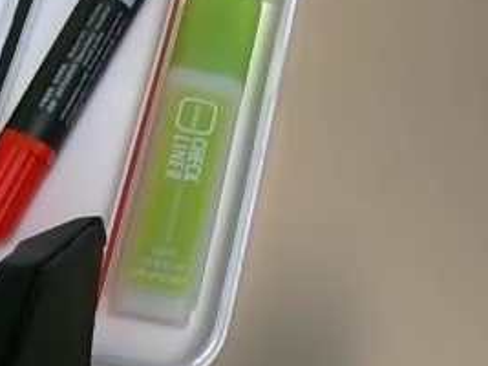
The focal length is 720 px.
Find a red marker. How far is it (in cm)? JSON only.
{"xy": [24, 152], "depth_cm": 21.4}
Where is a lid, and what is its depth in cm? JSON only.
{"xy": [220, 21], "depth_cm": 24.2}
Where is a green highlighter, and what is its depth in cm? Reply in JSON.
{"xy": [174, 200], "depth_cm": 21.7}
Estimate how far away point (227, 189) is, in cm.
23.0
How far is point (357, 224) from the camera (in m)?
0.233
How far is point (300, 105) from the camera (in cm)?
24.6
